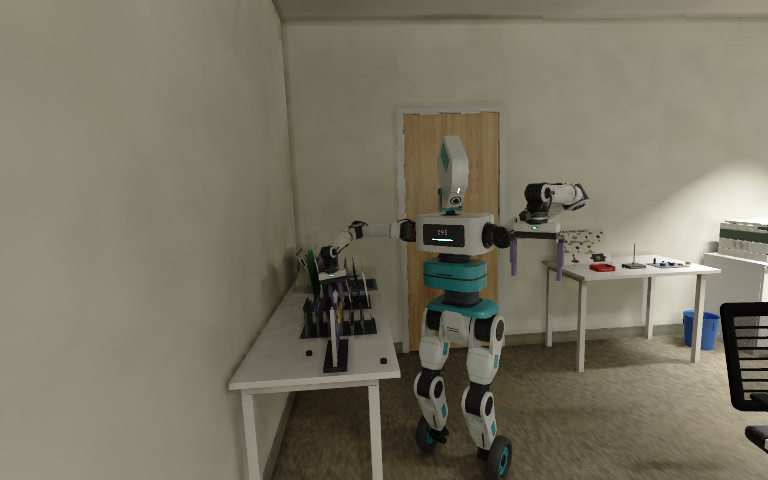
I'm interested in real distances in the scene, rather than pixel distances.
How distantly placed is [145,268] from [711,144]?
4.209 meters

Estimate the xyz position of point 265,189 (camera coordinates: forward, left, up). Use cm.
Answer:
(213.9, 66.5, 28.3)

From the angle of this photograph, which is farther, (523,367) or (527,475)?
(523,367)

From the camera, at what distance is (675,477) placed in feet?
5.982

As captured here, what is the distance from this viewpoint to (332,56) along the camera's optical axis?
2.939 meters

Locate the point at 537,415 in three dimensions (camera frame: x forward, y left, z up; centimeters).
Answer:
(234.6, -94.4, -108.0)

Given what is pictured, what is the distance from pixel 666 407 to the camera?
237.8 cm

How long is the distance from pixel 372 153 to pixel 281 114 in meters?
0.749

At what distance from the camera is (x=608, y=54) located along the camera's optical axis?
3.096 meters

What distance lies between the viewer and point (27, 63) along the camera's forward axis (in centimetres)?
59.5

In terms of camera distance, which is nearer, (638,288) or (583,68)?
(583,68)

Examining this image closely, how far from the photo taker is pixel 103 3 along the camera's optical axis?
78.8cm

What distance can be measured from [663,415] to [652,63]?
8.840 feet

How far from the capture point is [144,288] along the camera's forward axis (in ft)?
2.915

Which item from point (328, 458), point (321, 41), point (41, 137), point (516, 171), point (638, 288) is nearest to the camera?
point (41, 137)

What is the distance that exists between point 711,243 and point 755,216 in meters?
0.456

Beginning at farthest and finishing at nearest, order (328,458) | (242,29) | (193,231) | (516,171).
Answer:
(516,171)
(328,458)
(242,29)
(193,231)

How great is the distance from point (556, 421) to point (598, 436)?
8.82 inches

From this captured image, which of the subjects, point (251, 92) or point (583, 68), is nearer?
point (251, 92)

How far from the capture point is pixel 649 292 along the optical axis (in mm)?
3329

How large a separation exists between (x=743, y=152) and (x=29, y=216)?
4.606 meters

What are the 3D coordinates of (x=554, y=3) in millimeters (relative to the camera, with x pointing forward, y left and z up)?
(2771, -1239, 1719)

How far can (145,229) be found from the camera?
90.5 centimetres
